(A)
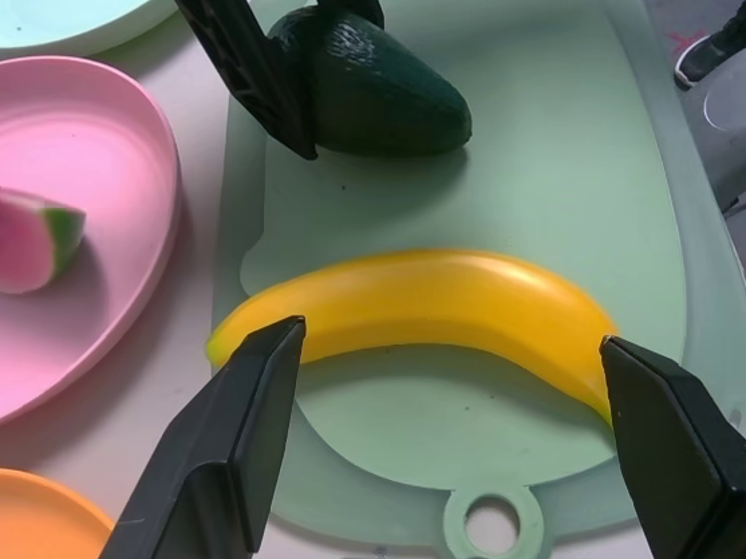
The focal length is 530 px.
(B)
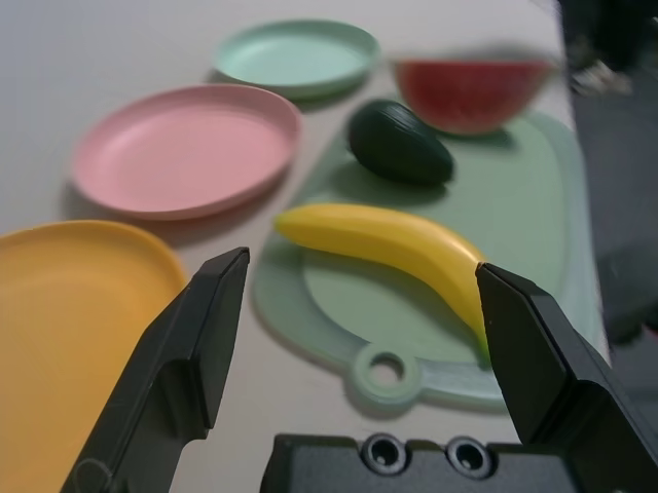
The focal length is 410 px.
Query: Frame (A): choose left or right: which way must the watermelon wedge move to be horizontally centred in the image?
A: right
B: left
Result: A
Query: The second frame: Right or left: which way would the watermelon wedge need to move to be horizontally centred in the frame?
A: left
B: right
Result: A
